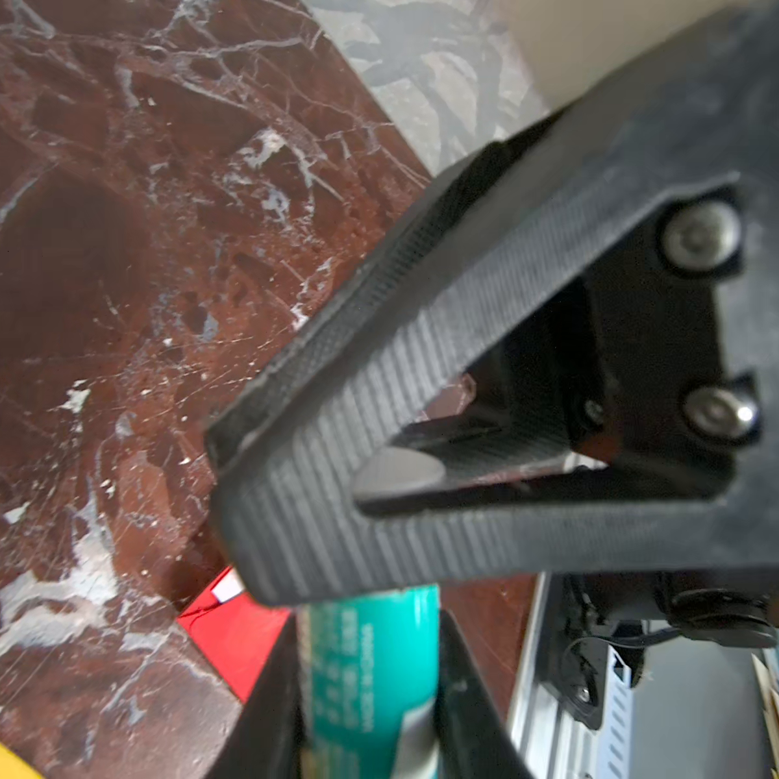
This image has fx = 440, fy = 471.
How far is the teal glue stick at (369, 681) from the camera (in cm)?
6.2
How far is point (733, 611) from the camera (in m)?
0.266
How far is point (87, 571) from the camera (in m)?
0.182
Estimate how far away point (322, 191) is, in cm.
35.7
